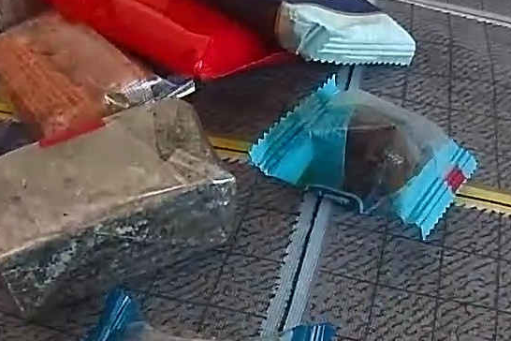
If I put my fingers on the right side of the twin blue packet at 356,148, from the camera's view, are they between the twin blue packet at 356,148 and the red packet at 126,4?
No.
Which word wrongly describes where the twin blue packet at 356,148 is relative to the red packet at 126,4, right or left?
Left.
